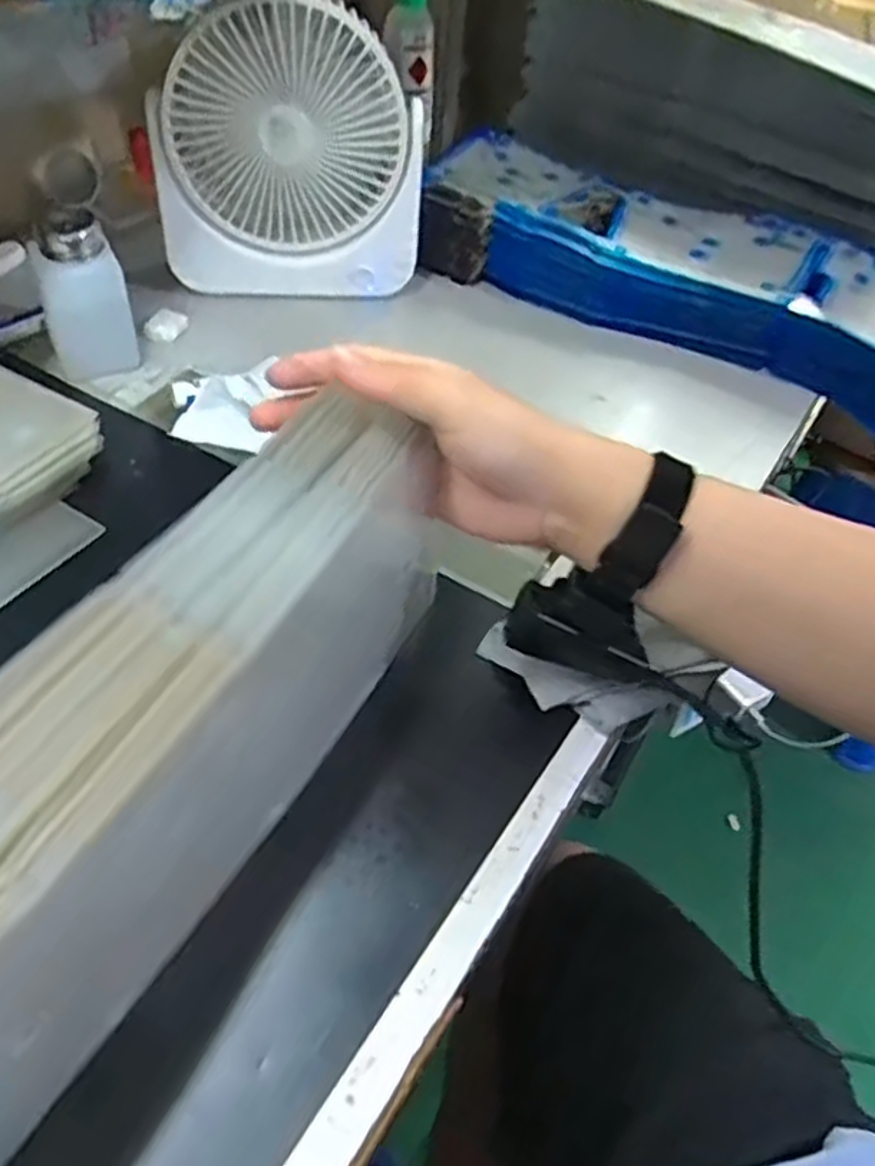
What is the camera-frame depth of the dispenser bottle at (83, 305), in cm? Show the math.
Opposite edges: (61, 209), (102, 377)
Real size across the view ~ 11.8 cm
Size in the image = sqrt((102 - 61)**2 + (377 - 209)**2) = 173 px
Focal length ~ 880 px
Distance from the camera = focal length * real size / size in the image = 880 * 11.8 / 173 = 60.0 cm
